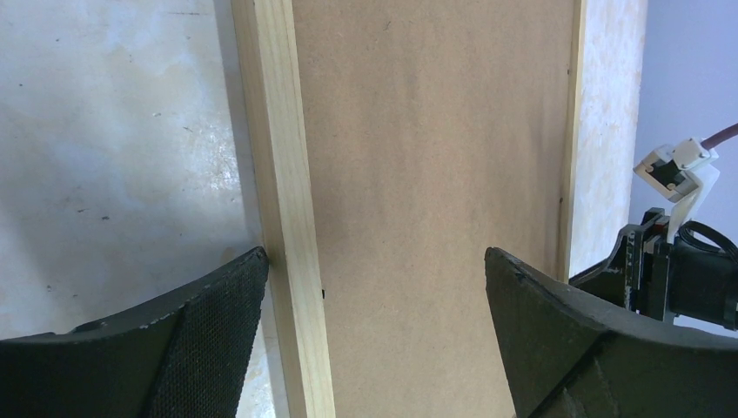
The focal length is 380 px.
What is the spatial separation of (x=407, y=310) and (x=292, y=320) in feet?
0.273

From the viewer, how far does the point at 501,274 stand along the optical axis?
0.127 meters

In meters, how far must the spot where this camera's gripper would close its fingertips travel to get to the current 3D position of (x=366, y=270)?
0.039

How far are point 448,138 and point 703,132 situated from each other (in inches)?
24.78

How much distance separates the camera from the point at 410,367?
0.224 meters

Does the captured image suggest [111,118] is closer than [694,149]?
Yes

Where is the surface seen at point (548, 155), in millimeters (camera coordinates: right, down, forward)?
(158, -49, 342)

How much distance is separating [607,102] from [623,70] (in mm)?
84

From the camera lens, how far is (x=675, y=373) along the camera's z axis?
5.4 cm

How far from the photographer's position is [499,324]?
130 millimetres

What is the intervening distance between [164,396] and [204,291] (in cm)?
2.7

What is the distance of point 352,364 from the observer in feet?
0.611

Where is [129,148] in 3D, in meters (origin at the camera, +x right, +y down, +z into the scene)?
(-0.076, -0.019, 0.115)

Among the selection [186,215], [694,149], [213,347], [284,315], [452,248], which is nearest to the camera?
[213,347]

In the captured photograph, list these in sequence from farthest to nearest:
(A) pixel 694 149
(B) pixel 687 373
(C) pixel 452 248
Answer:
(A) pixel 694 149
(C) pixel 452 248
(B) pixel 687 373

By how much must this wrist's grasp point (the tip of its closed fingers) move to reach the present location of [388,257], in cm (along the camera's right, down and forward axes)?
(0.7, 0.6, 4.8)

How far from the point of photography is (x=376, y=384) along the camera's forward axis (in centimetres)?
20.2

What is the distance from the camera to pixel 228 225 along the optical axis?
0.141m

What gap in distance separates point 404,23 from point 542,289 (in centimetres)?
14.4

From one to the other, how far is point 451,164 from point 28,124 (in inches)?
7.49

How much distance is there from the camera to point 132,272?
4.72 inches

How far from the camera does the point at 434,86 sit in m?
0.207

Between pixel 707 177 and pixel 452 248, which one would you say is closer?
pixel 452 248

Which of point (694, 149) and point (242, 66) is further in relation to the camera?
point (694, 149)

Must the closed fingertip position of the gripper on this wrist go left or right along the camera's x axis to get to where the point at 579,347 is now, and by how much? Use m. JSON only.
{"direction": "right", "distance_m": 0.043}

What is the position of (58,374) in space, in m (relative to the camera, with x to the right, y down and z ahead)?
(-0.044, 0.023, 0.052)

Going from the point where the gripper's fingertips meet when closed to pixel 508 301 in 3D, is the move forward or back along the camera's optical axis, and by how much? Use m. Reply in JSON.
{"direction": "back", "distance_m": 0.028}
